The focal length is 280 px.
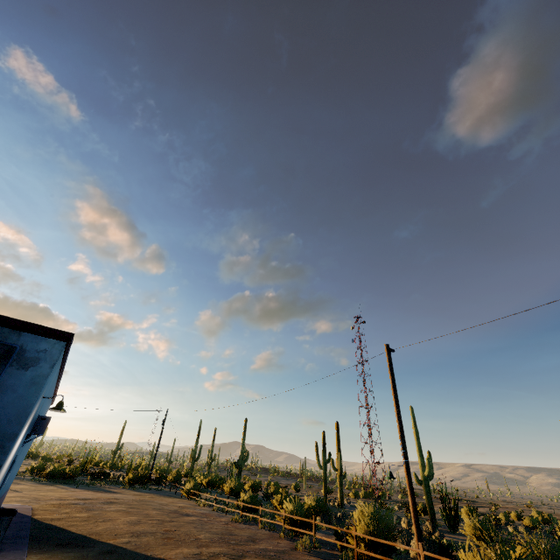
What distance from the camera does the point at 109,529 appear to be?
1115 centimetres

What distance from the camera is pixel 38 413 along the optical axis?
394 inches

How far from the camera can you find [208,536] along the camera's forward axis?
37.6 feet

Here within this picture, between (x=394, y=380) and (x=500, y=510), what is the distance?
10840 centimetres

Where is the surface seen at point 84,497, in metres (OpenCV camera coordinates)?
(-14.06, 15.63, 20.12)

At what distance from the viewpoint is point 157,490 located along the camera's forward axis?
31.7 metres

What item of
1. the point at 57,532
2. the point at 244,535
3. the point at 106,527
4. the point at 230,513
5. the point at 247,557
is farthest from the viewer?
the point at 230,513

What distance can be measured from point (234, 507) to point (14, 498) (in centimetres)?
1418

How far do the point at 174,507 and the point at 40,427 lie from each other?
50.9 ft

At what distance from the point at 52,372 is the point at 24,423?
1.38m

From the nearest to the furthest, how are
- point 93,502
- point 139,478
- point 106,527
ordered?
point 106,527
point 93,502
point 139,478

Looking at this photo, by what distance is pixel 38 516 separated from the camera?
41.4 feet

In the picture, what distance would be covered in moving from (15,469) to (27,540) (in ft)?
13.7

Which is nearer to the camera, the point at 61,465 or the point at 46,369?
the point at 46,369

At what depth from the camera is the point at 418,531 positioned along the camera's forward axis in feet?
29.5

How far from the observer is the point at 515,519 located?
52500 mm

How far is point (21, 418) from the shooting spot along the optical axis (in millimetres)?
6574

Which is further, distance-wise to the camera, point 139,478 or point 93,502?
point 139,478

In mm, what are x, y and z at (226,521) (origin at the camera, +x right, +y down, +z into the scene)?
(-3237, 14501, 16844)

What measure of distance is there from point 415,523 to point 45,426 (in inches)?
500

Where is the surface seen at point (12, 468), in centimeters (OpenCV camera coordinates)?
(-942, 664, 987)

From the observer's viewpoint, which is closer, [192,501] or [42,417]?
[42,417]

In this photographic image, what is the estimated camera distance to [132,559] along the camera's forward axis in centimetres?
788
